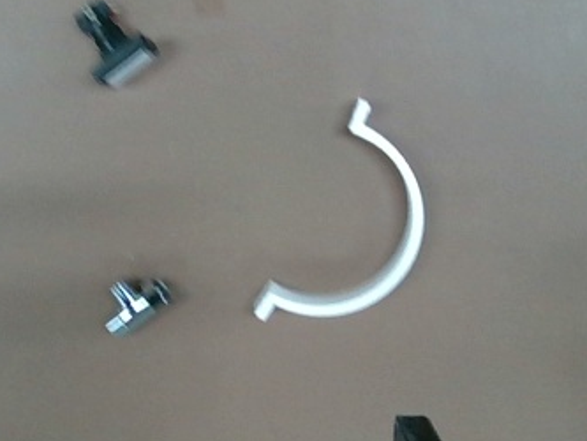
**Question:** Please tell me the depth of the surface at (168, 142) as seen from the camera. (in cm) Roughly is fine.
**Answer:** Maybe 55 centimetres.

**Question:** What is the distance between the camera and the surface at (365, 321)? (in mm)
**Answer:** Roughly 585 millimetres from the viewpoint.

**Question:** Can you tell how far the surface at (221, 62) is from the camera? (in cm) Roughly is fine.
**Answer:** Looks like 54 centimetres.

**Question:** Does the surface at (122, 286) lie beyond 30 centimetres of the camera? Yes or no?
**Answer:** Yes

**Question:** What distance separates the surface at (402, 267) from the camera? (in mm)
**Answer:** Close to 562 millimetres.

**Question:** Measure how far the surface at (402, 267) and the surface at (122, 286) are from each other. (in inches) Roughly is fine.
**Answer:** 9 inches

